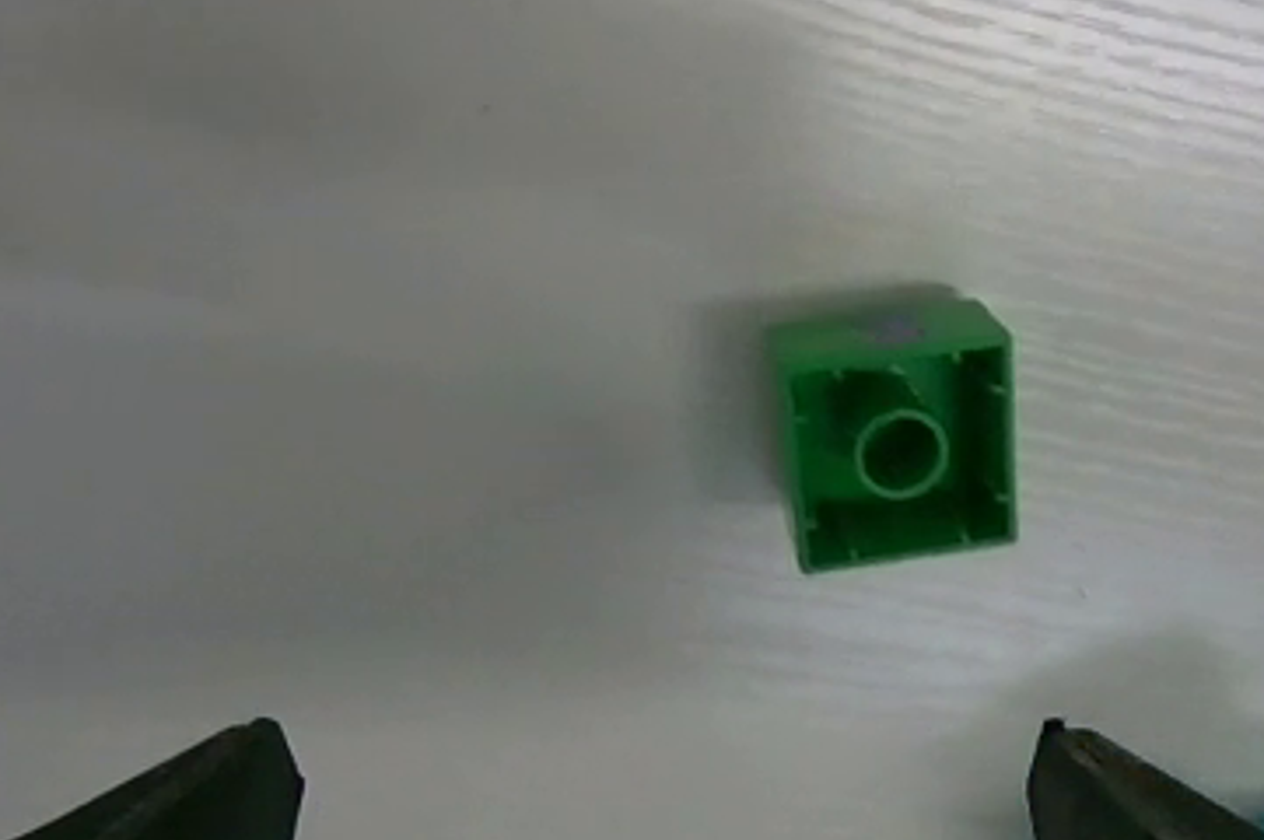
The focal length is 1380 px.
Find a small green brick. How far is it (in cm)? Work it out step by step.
Pixel: (891, 379)
Opposite edges: (782, 442), (1011, 409)
Span in the image = sqrt((1011 - 782)^2 + (442 - 409)^2) = 231 px
Real span ≈ 3.2 cm
Distance = focal length * real span / span in the image = 1380 * 3.2 / 231 = 19.1 cm
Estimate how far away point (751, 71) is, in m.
0.186
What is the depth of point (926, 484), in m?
0.193
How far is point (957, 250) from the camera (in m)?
0.200
